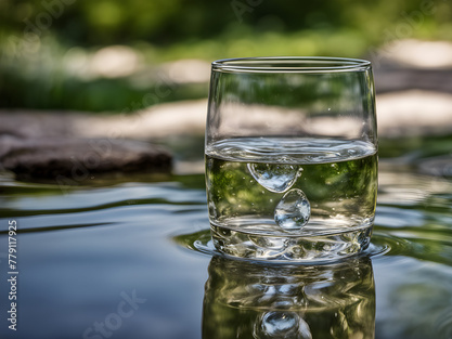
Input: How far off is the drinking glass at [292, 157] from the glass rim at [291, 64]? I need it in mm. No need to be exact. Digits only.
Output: 64
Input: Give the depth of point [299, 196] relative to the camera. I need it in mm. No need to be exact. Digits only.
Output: 502
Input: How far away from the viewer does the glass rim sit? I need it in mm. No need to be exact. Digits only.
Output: 556
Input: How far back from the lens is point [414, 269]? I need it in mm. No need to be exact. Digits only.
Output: 500
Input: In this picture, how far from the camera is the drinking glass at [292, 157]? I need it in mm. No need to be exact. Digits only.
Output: 512
